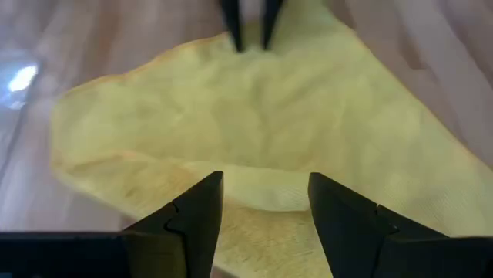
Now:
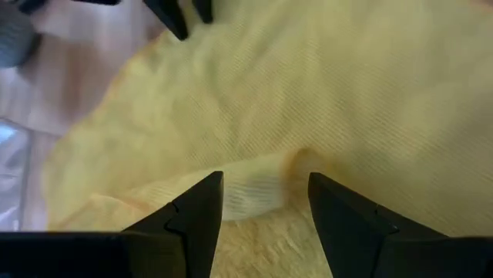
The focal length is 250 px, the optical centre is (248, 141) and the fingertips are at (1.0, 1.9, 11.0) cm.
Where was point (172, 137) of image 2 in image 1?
[210, 127]
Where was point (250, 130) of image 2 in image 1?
[281, 147]
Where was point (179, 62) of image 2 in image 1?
[229, 68]
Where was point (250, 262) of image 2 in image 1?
[264, 244]
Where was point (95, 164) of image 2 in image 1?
[122, 121]
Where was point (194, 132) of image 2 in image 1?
[232, 131]
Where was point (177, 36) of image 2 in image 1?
[233, 46]
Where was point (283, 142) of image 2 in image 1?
[307, 165]
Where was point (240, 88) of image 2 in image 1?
[277, 115]
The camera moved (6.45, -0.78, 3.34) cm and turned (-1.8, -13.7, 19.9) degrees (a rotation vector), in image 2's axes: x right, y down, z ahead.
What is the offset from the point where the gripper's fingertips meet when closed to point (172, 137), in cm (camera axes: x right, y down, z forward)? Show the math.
Same point in image 1: (210, 127)
Lens distortion: small
Corrected for the turn = (210, 127) rotated by (1.8, 13.7, -19.9) degrees = (265, 123)
Parallax in x = 265 - 172 = 93 px
Pixels from centre = 265 - 248 = 17 px
Depth = (focal length * move right - pixels from centre * move ahead) / parallax = (250 * 6.45 - 17 * 3.34) / 93 = (1612.5 - 56.78) / 93 = 1555.72 / 93 = 16.7 cm
Right of the camera = (x - centre x) * depth / focal length = (172 - 248) * 16.7 / 250 = -5.1 cm
Down from the camera = (y - centre y) * depth / focal length = (137 - 141) * 16.7 / 250 = -0.3 cm
From the fingertips = (right, down, depth) - fingertips = (-5.1, -0.3, 16.7) - (1.0, 1.9, 11.0) = (-6.1, -2.2, 5.7) cm
Would closing now pinch that exact spot? no
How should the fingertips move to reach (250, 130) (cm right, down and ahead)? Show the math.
Same point in image 1: (281, 147)
Lens distortion: small
Corrected for the turn = (281, 147) rotated by (1.8, 13.7, -19.9) degrees = (343, 116)
Parallax in x = 343 - 250 = 93 px
Pixels from centre = 343 - 248 = 95 px
Depth = (focal length * move right - pixels from centre * move ahead) / parallax = (250 * 6.45 - 95 * 3.34) / 93 = (1612.5 - 317.3) / 93 = 1295.2 / 93 = 13.9 cm
Right of the camera = (x - centre x) * depth / focal length = (250 - 248) * 13.9 / 250 = 0.1 cm
Down from the camera = (y - centre y) * depth / focal length = (130 - 141) * 13.9 / 250 = -0.6 cm
From the fingertips = (right, down, depth) - fingertips = (0.1, -0.6, 13.9) - (1.0, 1.9, 11.0) = (-0.9, -2.5, 2.9) cm
Would closing now pinch that exact spot? no
